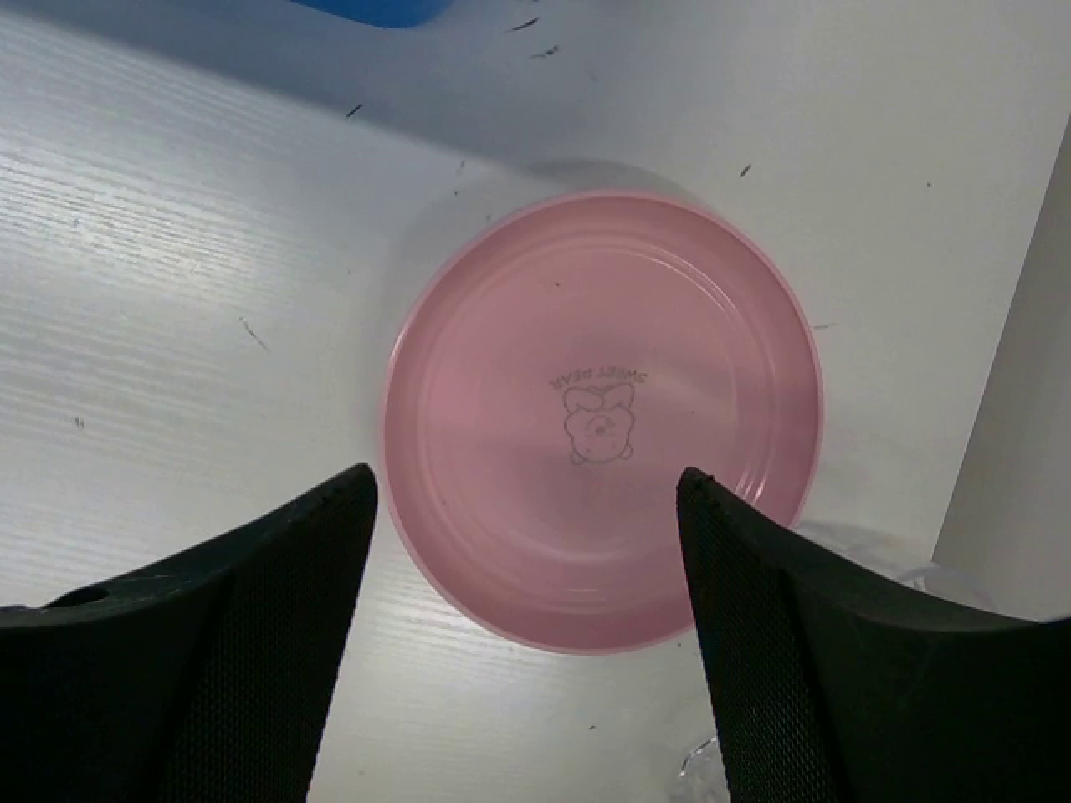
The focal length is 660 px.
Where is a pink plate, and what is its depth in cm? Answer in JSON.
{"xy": [611, 343], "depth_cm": 29.5}
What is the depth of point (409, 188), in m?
0.266
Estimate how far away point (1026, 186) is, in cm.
34.5
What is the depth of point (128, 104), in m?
0.237
